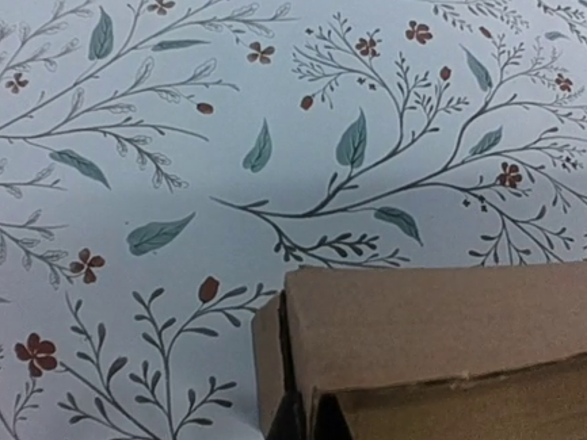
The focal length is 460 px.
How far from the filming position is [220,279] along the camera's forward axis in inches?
7.66

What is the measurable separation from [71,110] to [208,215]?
3.40 inches

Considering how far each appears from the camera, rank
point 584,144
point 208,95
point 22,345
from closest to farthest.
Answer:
1. point 22,345
2. point 208,95
3. point 584,144

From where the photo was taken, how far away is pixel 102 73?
0.208 metres

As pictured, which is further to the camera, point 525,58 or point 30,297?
point 525,58

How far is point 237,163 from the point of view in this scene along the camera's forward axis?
0.208 m

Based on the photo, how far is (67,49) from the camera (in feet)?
0.684

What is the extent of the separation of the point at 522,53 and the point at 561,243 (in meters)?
0.121

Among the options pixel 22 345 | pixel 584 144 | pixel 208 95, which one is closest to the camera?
pixel 22 345

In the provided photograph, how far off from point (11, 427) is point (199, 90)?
181 mm

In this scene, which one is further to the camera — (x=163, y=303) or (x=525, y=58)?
(x=525, y=58)

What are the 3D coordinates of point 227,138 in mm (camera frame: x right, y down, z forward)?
(-31, -37, 210)

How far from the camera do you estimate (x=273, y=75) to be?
0.727 ft

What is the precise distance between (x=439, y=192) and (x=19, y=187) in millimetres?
202

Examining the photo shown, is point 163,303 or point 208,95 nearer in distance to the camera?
point 163,303

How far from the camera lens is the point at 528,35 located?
25.6cm

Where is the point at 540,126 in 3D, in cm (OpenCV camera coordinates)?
(14.4, -5.2, 23.9)

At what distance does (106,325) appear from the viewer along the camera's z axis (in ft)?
0.599

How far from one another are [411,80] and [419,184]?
0.194 ft

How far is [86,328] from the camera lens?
18.1 centimetres

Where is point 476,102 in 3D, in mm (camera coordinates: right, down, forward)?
(102, -64, 236)

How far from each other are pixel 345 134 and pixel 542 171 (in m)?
0.117

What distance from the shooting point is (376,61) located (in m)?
0.232
